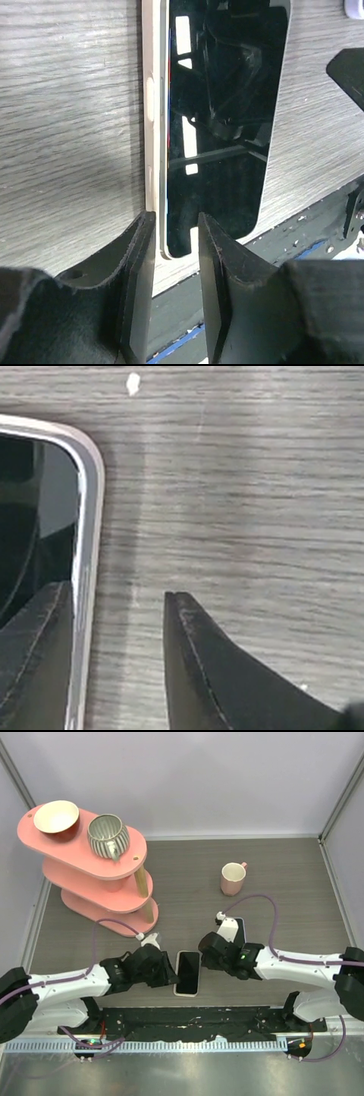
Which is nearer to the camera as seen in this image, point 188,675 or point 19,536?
point 188,675

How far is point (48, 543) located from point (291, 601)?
0.232 feet

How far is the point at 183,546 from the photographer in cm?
18.4

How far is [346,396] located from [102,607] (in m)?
0.090

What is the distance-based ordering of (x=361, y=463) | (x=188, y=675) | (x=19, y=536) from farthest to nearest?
(x=19, y=536) → (x=361, y=463) → (x=188, y=675)

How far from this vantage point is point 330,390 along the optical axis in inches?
6.48

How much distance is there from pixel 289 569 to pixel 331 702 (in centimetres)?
4.0

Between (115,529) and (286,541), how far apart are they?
4.8cm

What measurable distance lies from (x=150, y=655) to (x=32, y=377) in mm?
88

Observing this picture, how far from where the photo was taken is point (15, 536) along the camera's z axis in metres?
0.189

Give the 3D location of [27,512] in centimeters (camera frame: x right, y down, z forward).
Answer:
(-4.5, -1.0, 18.7)

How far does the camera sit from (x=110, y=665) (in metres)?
0.199

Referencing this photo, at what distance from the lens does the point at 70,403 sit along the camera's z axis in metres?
0.181

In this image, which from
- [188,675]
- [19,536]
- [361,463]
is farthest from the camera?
[19,536]

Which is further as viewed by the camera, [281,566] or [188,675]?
[281,566]

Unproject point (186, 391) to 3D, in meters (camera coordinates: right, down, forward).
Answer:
(0.001, -0.042, 0.173)

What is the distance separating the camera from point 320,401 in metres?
0.166

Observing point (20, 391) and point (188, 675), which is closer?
point (188, 675)

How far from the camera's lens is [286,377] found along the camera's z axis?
16.6cm

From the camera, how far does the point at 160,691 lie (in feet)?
0.645

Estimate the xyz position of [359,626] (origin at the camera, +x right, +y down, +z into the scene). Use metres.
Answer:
(0.047, 0.021, 0.178)

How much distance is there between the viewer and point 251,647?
18.6 centimetres

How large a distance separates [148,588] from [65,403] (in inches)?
2.28
